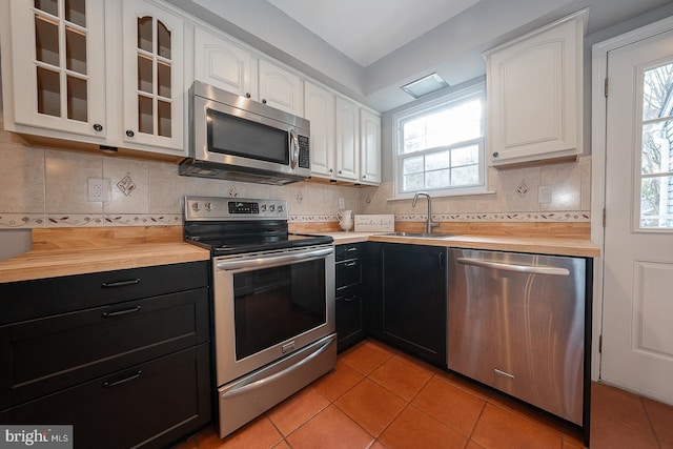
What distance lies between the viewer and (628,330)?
149 centimetres

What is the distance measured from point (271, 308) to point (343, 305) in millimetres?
649

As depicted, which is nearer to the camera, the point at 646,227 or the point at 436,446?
the point at 436,446

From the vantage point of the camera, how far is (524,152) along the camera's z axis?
159 centimetres

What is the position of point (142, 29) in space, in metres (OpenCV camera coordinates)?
(-1.05, -1.06, 1.33)

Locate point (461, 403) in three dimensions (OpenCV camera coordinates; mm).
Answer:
(710, 1018, 1396)

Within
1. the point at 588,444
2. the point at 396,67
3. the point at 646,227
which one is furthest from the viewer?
the point at 396,67

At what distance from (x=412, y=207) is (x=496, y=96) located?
113 cm

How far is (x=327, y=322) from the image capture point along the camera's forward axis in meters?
1.66

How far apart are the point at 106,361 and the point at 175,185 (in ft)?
3.48

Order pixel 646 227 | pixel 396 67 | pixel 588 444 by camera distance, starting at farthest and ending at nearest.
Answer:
pixel 396 67 → pixel 646 227 → pixel 588 444

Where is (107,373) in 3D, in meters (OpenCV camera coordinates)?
(-0.88, 0.57, 0.94)

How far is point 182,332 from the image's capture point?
43.5 inches

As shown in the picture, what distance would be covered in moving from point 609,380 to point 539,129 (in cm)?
164

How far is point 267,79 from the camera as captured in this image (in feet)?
5.79

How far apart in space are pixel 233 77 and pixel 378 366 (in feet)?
7.22

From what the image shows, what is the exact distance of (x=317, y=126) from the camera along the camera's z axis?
6.88 feet

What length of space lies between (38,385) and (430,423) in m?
1.63

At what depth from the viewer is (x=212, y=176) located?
174cm

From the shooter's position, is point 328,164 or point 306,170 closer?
point 306,170

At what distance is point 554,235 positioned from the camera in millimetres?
1709

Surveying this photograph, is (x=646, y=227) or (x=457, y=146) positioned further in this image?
(x=457, y=146)

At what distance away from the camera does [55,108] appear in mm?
1159
